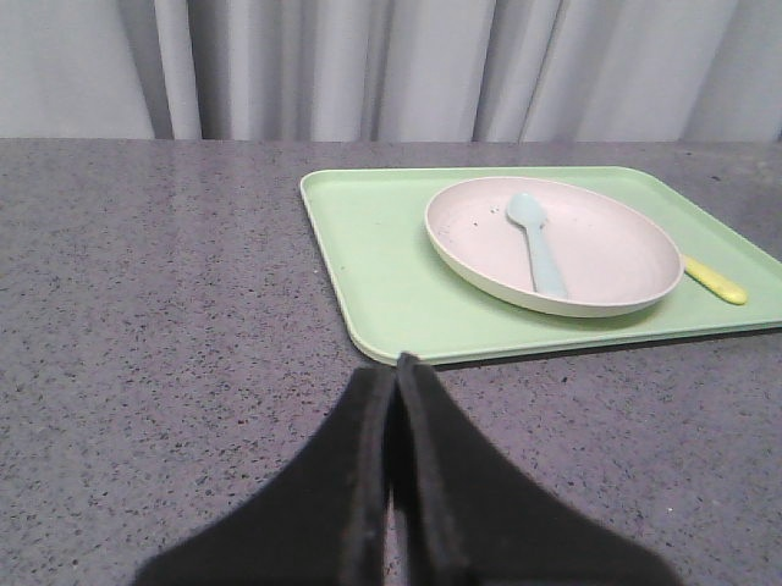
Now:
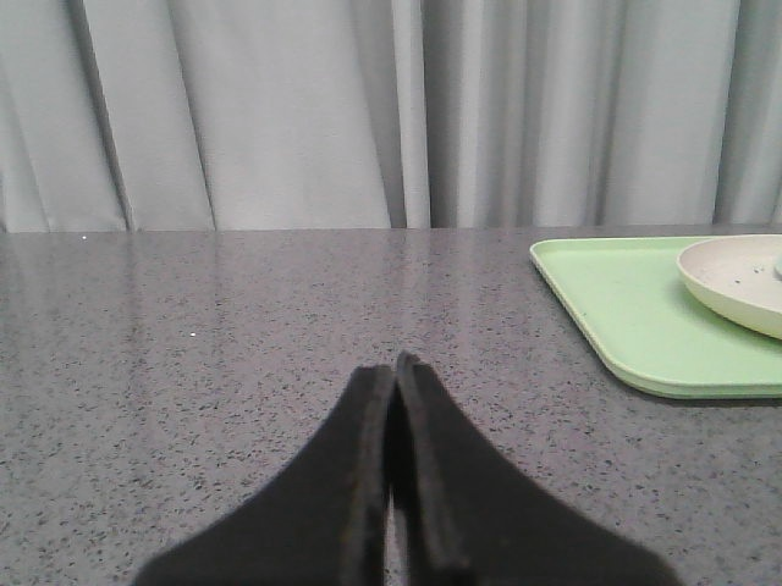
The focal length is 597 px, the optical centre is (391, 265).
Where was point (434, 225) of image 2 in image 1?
[205, 135]
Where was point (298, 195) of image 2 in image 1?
[35, 99]
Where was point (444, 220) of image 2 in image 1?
[216, 128]
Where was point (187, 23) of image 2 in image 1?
out of view
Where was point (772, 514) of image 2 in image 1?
hidden
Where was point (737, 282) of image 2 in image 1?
[475, 225]
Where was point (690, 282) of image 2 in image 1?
[433, 241]
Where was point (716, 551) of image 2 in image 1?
hidden
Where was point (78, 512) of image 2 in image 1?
out of view
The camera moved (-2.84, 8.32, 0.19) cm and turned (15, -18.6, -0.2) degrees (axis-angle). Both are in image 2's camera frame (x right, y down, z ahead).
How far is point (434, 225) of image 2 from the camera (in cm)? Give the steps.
In image 1: (205, 135)
Lens distortion: small
With the camera's turn undone = (205, 135) rotated by (-15, 18.6, 0.2) degrees = (407, 297)
Shift in y = 297 − 225 = 72 px
Pixels from centre = 297 − 265 = 32 px
Depth = (focal length × move down − pixels from centre × move ahead) / shift = (597 × 8.32 − 32 × 0.19) / 72 = (4967.04 − 6.08) / 72 = 4960.96 / 72 = 68.9 cm
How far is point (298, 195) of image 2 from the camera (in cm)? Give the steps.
In image 1: (35, 99)
Lens distortion: small
With the camera's turn undone = (35, 99) rotated by (-15, 18.6, 0.2) degrees = (270, 270)
Shift in y = 270 − 195 = 75 px
Pixels from centre = 270 − 265 = 5 px
Depth = (focal length × move down − pixels from centre × move ahead) / shift = (597 × 8.32 − 5 × 0.19) / 75 = (4967.04 − 0.95) / 75 = 4966.09 / 75 = 66.2 cm
